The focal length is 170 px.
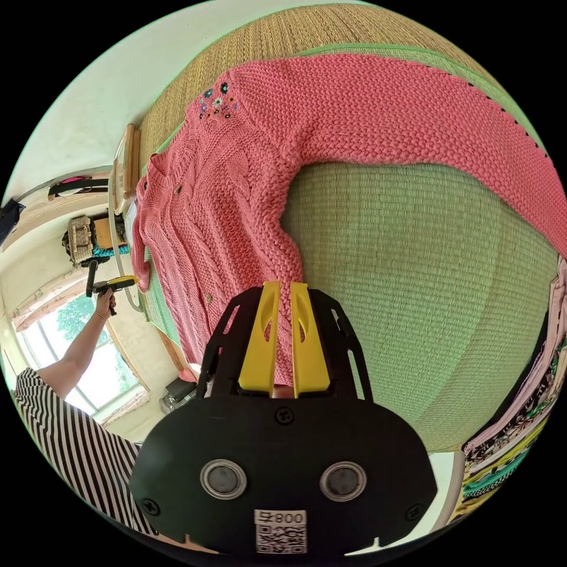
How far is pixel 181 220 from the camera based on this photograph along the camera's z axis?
0.220 m

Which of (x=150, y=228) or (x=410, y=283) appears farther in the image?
(x=150, y=228)

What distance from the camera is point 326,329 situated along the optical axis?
8.3 cm

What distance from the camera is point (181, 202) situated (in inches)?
8.53

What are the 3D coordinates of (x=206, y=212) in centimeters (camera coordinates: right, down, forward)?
(-10.1, -9.9, 18.9)

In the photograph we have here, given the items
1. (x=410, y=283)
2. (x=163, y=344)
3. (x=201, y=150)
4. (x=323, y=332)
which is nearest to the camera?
(x=323, y=332)

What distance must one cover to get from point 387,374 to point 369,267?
5.27 inches

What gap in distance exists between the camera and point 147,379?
2.202 meters

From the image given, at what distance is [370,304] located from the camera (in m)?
0.153

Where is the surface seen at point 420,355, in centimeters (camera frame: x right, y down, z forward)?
(15.0, 7.4, 13.6)

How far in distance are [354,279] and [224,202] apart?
16.8 centimetres

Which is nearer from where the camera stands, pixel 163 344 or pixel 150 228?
pixel 150 228

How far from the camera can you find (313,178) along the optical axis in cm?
14.0

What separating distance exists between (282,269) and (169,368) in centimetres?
363.6

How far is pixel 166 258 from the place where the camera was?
1.101 ft

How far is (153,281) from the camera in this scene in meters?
0.480

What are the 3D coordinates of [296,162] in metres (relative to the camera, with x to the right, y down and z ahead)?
(0.010, -0.107, 0.117)

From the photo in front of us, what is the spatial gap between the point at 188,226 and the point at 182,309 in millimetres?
240

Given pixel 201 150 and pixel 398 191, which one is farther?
pixel 201 150

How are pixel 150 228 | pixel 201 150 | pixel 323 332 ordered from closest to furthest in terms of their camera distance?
pixel 323 332 → pixel 201 150 → pixel 150 228

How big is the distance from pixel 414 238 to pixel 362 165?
0.257 feet

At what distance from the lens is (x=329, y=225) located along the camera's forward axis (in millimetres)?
150

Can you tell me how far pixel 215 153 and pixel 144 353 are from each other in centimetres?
334.0
